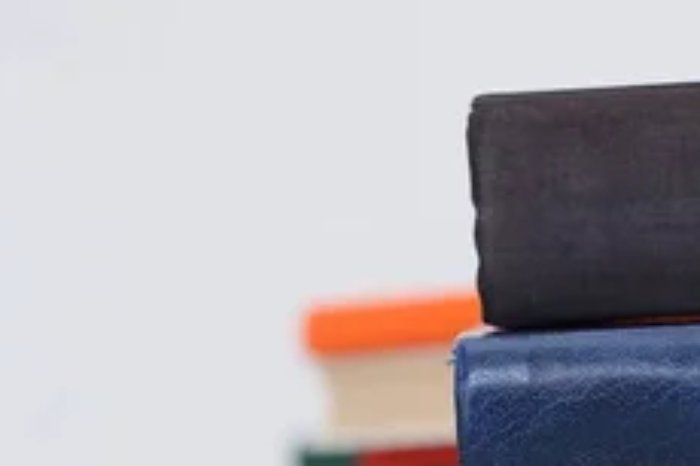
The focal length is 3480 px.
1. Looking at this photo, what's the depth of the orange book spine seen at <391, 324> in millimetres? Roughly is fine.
1021 mm
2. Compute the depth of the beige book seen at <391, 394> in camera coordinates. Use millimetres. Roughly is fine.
1034 mm
